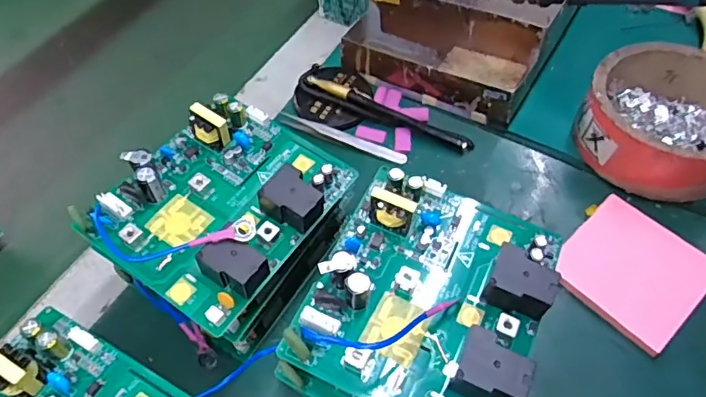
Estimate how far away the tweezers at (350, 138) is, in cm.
43.6
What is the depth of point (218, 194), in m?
0.284
